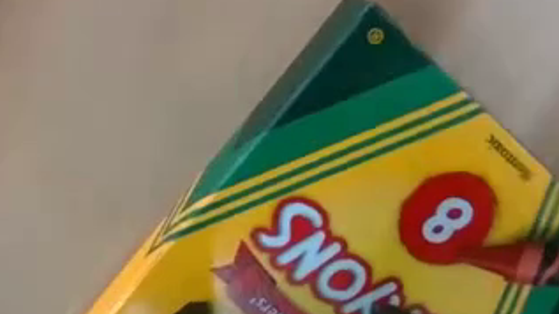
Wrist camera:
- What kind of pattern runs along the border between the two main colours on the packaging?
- Thin parallel stripes in green and yellow run along it.
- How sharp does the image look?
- Somewhat soft and blurry
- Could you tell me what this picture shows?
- It shows a close-up of a yellow and green box, tilted at an angle, against a plain beige surface.
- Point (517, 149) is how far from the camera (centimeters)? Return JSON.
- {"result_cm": 9}
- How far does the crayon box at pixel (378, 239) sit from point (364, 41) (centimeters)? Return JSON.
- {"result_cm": 3}
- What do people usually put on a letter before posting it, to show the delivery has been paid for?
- A postage stamp
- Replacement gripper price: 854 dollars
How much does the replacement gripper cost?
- The replacement gripper costs 854 dollars.
